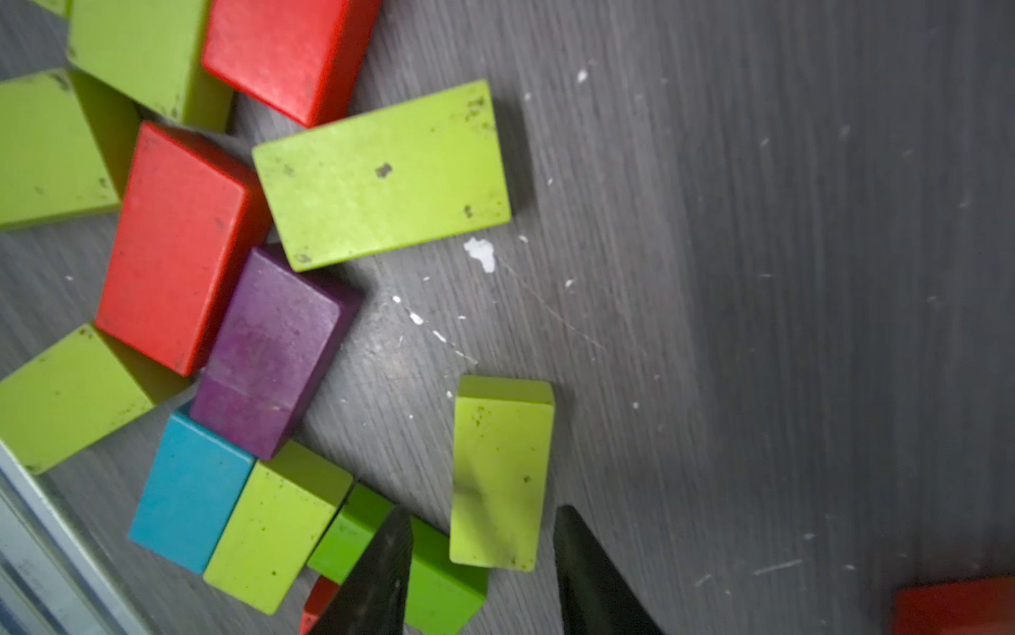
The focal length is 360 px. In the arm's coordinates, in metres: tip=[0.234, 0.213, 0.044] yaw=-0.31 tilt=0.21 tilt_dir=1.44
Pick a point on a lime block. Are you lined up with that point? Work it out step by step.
Lime block: pixel (501, 451)
Going straight down, the gripper lands at: (493, 481)
Gap right in the image ≈ 0.002 m
Gap up in the image ≈ 0.010 m
Image right, in the arm's axes = (cos(yaw), sin(yaw)) = (cos(-0.31), sin(-0.31)) = (0.952, -0.305)
Image up, in the arm's axes = (-sin(yaw), cos(yaw)) = (0.305, 0.952)
Move = gap right × image right + gap up × image up = 0.002 × (0.952, -0.305) + 0.010 × (0.305, 0.952) = (0.005, 0.009) m
Goal = tip + move = (0.234, 0.213) + (0.005, 0.009) = (0.239, 0.222) m
Length of the move = √(0.005² + 0.009²) = 0.010 m
Lined up (within 0.02 m)? 0.010 < 0.02, so yes
